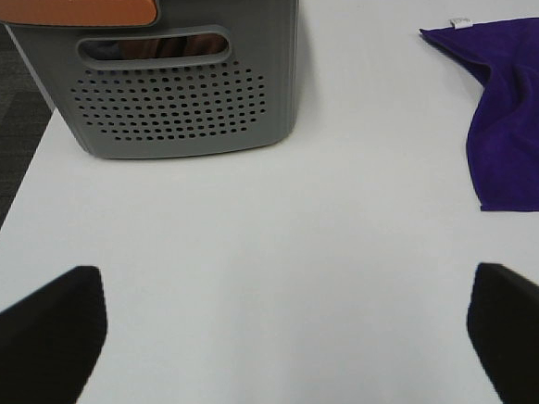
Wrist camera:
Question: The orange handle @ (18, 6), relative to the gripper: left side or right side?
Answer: Left

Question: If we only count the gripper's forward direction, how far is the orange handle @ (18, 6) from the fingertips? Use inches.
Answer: About 10.1 inches

